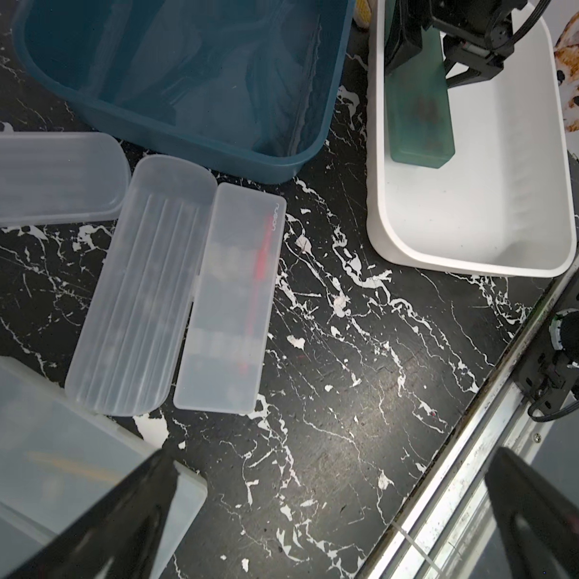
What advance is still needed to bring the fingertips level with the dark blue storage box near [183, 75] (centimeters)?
33.1 centimeters

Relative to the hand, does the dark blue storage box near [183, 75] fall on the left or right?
Left

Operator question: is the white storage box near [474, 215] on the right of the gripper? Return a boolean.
True

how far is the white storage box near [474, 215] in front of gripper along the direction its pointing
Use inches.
13.5 inches

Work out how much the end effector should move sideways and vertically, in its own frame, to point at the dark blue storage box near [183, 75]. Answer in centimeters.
15.9 centimeters left / 11.6 centimeters up

